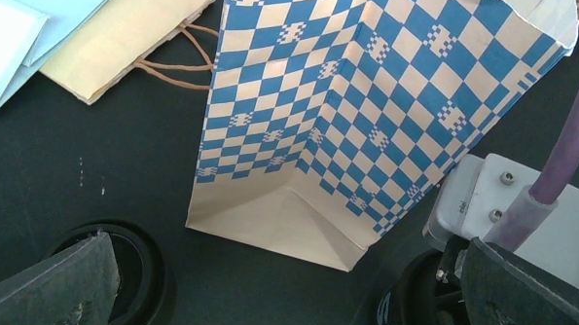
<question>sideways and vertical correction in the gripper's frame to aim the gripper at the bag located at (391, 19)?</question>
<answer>right by 4.3 centimeters, then up by 4.3 centimeters</answer>
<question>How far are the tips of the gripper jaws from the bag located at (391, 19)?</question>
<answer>11.4 centimeters</answer>
